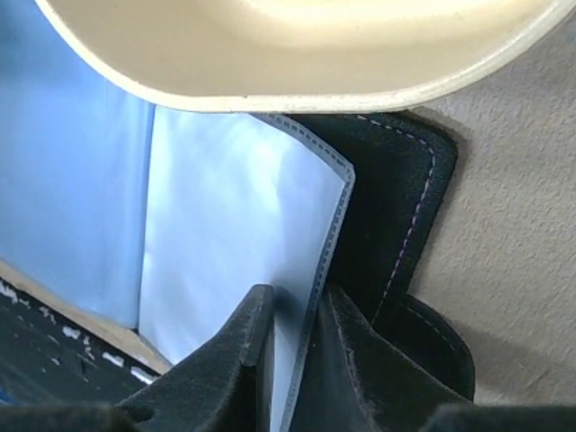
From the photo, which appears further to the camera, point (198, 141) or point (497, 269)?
point (198, 141)

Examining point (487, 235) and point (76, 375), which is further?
point (76, 375)

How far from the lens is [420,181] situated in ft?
0.415

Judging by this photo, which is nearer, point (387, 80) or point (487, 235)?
point (387, 80)

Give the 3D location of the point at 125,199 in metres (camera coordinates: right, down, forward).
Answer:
(-0.045, -0.004, 0.172)

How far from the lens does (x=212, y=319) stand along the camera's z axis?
16.9cm

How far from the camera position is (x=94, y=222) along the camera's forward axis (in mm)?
181

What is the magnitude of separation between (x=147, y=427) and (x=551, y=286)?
89mm

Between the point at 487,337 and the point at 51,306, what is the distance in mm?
160

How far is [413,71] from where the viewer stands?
0.286ft

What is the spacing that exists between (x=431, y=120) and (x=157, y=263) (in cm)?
9.0

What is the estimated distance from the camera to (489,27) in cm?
10.1

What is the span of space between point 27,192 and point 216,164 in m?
0.076

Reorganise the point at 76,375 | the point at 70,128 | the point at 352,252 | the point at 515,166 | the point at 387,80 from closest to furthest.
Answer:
the point at 387,80 → the point at 515,166 → the point at 352,252 → the point at 70,128 → the point at 76,375

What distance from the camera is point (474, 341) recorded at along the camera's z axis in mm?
139

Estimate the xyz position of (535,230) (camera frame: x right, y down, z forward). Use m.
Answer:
(0.049, 0.003, 0.122)

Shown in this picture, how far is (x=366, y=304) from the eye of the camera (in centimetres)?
14.3

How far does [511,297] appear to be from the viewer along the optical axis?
0.427ft

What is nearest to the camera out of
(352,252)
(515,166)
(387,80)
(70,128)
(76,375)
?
(387,80)

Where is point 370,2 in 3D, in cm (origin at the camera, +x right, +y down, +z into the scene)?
(1.6, -4.0, 11.7)

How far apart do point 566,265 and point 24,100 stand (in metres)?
0.148

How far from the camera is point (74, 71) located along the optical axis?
0.164 meters

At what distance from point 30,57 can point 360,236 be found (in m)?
0.104
